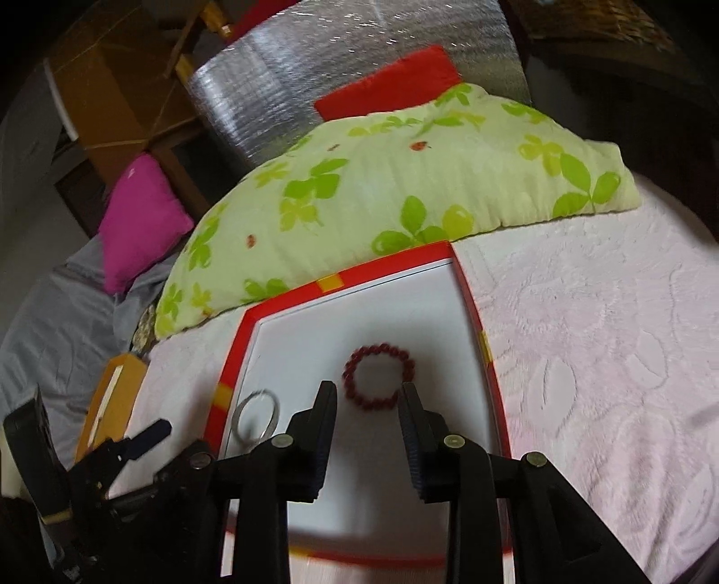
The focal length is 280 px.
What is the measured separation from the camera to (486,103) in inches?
13.10

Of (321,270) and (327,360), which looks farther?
(321,270)

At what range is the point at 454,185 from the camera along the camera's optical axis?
0.844 ft

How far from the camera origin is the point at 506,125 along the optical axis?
0.262 metres

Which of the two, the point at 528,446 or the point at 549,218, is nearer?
the point at 528,446

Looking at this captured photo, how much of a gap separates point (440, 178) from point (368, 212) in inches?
3.52

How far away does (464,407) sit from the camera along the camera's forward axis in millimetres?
179

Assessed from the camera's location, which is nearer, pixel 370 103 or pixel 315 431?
pixel 315 431

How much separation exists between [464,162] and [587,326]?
202mm

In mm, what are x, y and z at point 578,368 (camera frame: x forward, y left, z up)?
(159, -161, -39)

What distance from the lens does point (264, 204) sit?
35.5 cm

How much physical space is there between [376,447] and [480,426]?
0.076m

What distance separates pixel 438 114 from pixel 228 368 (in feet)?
1.724

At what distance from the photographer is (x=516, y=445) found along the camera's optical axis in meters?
0.149

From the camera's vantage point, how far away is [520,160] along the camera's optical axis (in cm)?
22.8

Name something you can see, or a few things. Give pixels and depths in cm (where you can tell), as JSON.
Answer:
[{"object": "silver open bangle", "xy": [256, 416]}, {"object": "dark red bead bracelet", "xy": [378, 376]}, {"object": "shallow red box", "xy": [496, 400], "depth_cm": 15.9}]

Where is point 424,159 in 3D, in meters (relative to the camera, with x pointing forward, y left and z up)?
(0.260, -0.065, 0.170)

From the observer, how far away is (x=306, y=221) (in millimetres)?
327
